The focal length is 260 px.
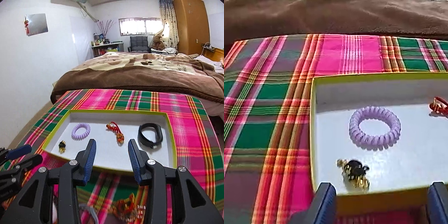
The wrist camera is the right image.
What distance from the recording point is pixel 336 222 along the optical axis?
0.607 ft

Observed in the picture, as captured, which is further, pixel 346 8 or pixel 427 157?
pixel 346 8

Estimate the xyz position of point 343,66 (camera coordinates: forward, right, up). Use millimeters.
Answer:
(364, 9, 64)

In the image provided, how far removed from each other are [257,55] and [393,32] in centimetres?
44.6

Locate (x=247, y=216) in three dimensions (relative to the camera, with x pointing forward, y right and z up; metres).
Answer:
(0.188, -0.074, -0.081)

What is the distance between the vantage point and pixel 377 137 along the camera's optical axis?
9.46 inches

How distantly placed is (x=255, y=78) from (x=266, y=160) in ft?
0.496

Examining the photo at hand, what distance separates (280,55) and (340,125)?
18.7 centimetres

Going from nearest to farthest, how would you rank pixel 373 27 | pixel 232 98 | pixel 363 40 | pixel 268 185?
pixel 268 185
pixel 232 98
pixel 363 40
pixel 373 27

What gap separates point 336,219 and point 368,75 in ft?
0.529

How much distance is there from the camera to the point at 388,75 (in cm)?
28.7

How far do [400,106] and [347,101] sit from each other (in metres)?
0.060

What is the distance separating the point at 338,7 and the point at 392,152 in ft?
2.081

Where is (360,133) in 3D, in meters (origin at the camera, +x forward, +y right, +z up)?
(0.245, 0.023, -0.021)

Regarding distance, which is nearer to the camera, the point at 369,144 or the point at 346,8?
the point at 369,144

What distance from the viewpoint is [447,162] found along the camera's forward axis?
221 millimetres

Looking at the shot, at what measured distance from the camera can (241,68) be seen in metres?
0.354

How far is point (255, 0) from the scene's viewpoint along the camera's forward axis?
763mm

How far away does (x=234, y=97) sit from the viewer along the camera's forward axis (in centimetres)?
30.8

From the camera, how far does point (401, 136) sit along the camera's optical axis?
25.1 centimetres

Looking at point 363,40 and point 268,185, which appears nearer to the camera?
point 268,185

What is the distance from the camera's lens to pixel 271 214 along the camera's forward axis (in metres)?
0.189

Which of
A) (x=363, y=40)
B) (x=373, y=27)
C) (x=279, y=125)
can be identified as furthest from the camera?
(x=373, y=27)
